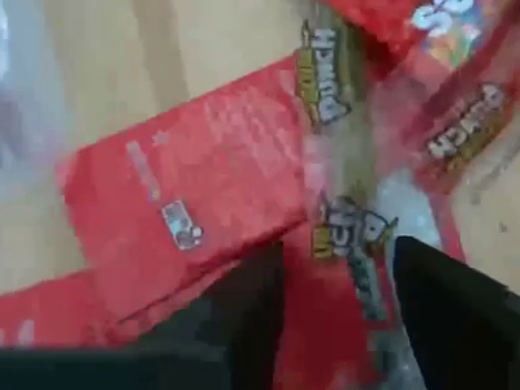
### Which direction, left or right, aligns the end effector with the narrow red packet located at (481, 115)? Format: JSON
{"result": "right"}

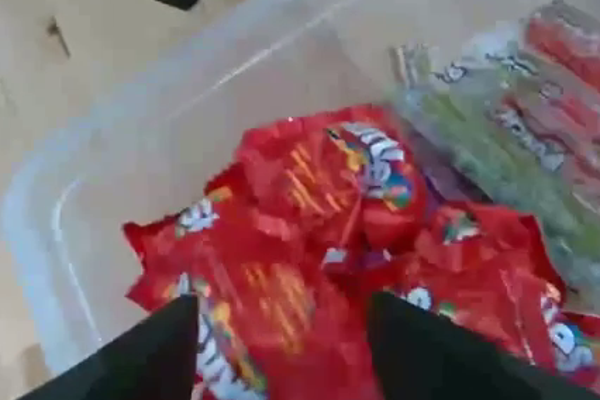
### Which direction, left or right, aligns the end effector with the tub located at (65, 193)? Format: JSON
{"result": "left"}

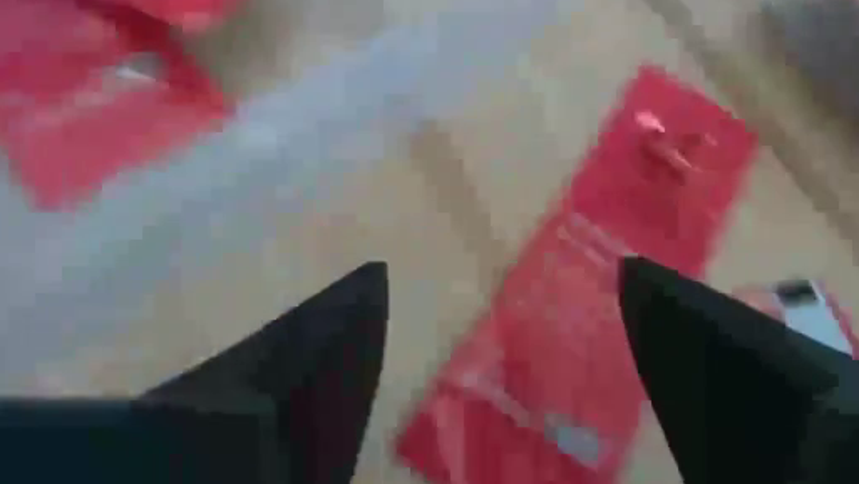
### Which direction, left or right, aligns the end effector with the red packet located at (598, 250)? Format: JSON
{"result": "right"}

